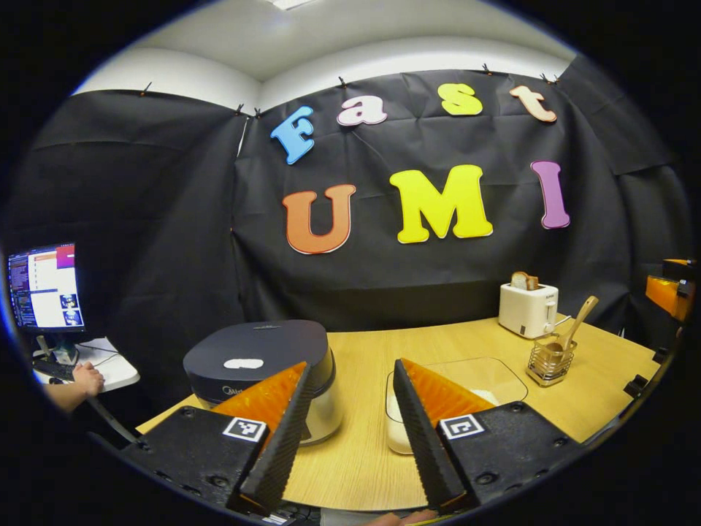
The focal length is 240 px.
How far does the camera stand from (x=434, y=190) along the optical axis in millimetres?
730

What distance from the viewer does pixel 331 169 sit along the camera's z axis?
2.893 ft

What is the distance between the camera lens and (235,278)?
99.5cm

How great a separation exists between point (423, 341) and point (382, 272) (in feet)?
1.015

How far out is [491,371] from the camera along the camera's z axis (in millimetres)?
371

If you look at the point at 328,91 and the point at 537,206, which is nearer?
the point at 537,206

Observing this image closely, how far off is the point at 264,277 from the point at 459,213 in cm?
83.1

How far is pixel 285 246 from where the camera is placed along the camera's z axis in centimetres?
92.9

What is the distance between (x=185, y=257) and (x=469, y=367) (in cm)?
108.3

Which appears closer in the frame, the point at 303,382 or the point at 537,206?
the point at 303,382

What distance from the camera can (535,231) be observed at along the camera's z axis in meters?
0.608

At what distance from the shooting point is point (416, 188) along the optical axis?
2.469ft

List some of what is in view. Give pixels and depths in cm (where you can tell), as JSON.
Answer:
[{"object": "wooden table", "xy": [358, 467]}, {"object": "wooden spoon", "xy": [576, 321]}, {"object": "white toaster", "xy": [528, 308], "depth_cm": 47.7}, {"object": "rice cooker", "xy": [260, 372], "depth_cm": 19.5}, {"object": "chopstick holder", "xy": [550, 360]}]

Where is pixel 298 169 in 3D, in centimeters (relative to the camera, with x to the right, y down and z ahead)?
(-23.3, -46.7, 93.0)

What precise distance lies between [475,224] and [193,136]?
4.246 ft

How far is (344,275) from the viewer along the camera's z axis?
0.854 m

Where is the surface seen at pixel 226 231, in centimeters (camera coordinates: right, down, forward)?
(-58.5, -17.1, 97.2)

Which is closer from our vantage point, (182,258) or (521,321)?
(521,321)
